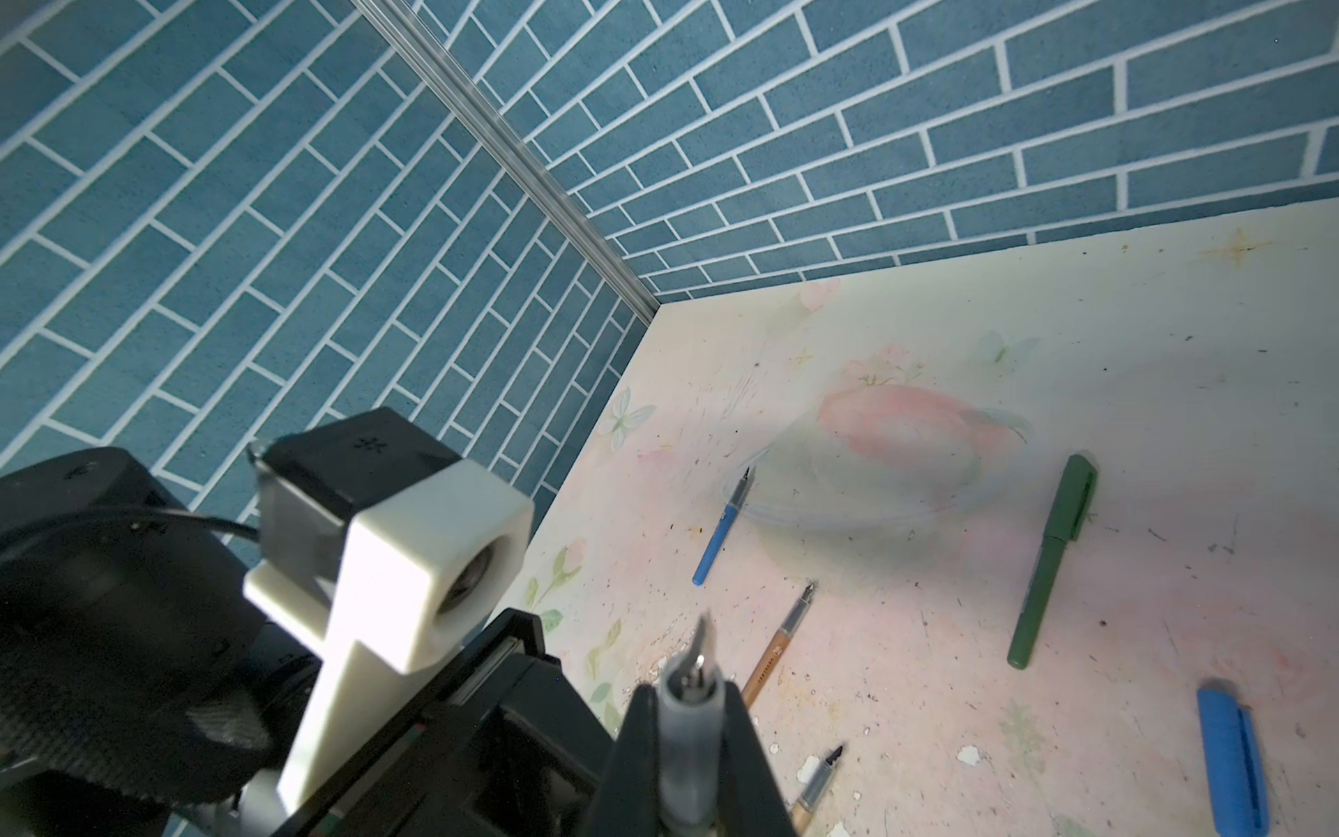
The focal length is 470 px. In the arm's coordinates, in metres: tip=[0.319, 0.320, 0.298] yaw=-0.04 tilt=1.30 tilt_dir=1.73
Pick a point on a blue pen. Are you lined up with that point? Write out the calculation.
Blue pen: pixel (746, 480)
Going straight down, the gripper lands: below the picture
Offset right in the picture ≈ -0.105 m
Offset up in the picture ≈ 0.281 m
Picture right, in the arm's axes = (cos(yaw), sin(yaw)) = (cos(-0.04), sin(-0.04)) = (0.999, -0.040)
Picture up, in the arm's axes = (-sin(yaw), cos(yaw)) = (0.040, 0.999)
Move = offset right * picture right + offset up * picture up = -0.105 * (0.999, -0.040) + 0.281 * (0.040, 0.999) = (-0.094, 0.285) m
New position = tip + move = (0.319, 0.320) + (-0.094, 0.285) = (0.225, 0.605) m
Length of the move = sqrt((-0.094)^2 + 0.285^2) = 0.300 m
Lined up (within 0.02 m)? 0.300 >= 0.02, so no
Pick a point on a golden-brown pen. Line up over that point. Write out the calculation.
Golden-brown pen: pixel (783, 635)
Going straight down, the gripper lands: below the picture
Offset right in the picture ≈ -0.092 m
Offset up in the picture ≈ 0.127 m
Picture right, in the arm's axes = (cos(yaw), sin(yaw)) = (cos(-0.04), sin(-0.04)) = (0.999, -0.040)
Picture up, in the arm's axes = (-sin(yaw), cos(yaw)) = (0.040, 0.999)
Move = offset right * picture right + offset up * picture up = -0.092 * (0.999, -0.040) + 0.127 * (0.040, 0.999) = (-0.087, 0.131) m
New position = tip + move = (0.319, 0.320) + (-0.087, 0.131) = (0.232, 0.451) m
Length of the move = sqrt((-0.087)^2 + 0.131^2) = 0.157 m
Lined up before the move (within 0.02 m)? 0.157 >= 0.02, so no
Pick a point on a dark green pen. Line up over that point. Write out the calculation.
Dark green pen: pixel (1081, 475)
Going straight down, the gripper lands: below the picture
Offset right in the picture ≈ 0.136 m
Offset up in the picture ≈ 0.168 m
Picture right, in the arm's axes = (cos(yaw), sin(yaw)) = (cos(-0.04), sin(-0.04)) = (0.999, -0.040)
Picture up, in the arm's axes = (-sin(yaw), cos(yaw)) = (0.040, 0.999)
Move = offset right * picture right + offset up * picture up = 0.136 * (0.999, -0.040) + 0.168 * (0.040, 0.999) = (0.143, 0.162) m
New position = tip + move = (0.319, 0.320) + (0.143, 0.162) = (0.462, 0.482) m
Length of the move = sqrt(0.143^2 + 0.162^2) = 0.216 m
Lined up before the move (within 0.02 m)? 0.216 >= 0.02, so no
